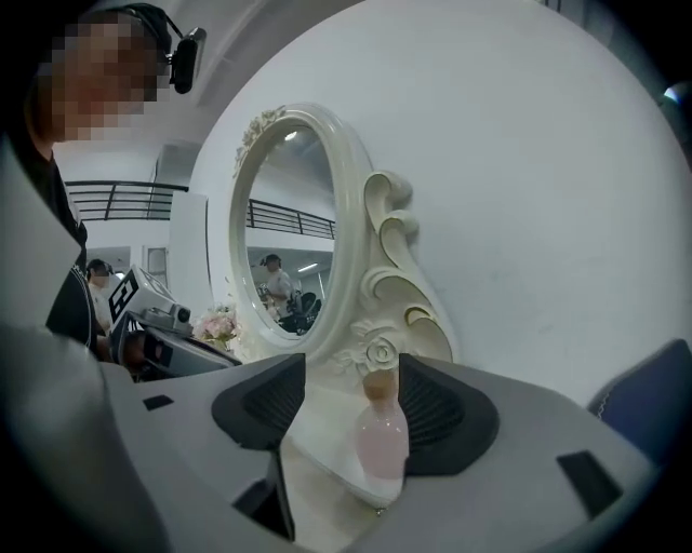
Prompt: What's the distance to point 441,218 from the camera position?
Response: 7.2 inches.

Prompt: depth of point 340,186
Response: 8.6 inches.

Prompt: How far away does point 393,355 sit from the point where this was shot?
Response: 7.2 inches.

